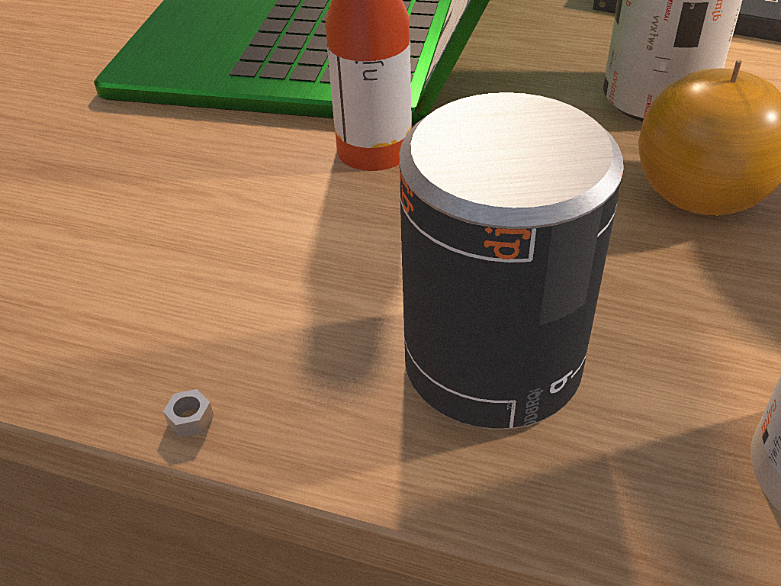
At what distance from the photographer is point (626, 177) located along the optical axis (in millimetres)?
441

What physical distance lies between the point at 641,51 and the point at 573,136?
0.659 ft

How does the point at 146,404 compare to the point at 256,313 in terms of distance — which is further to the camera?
the point at 256,313

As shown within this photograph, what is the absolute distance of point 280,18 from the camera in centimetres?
55.8

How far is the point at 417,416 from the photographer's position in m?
0.332

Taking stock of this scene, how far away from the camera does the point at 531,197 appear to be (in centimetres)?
25.4

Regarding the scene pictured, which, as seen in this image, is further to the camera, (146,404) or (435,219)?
(146,404)

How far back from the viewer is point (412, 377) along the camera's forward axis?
0.335 meters

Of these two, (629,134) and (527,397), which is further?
(629,134)

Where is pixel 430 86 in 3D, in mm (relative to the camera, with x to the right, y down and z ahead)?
(22, -114, 461)

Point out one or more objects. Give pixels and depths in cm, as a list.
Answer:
- nut (185, 404): 33.6 cm

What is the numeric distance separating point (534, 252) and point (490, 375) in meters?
0.060

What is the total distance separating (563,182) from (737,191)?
0.528 ft

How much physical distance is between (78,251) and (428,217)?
222 millimetres

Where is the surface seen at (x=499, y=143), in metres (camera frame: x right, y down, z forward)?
(0.036, -0.049, 0.275)

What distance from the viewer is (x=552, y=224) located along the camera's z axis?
9.90 inches

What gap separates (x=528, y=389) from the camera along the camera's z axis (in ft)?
1.004

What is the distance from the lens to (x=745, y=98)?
373 mm
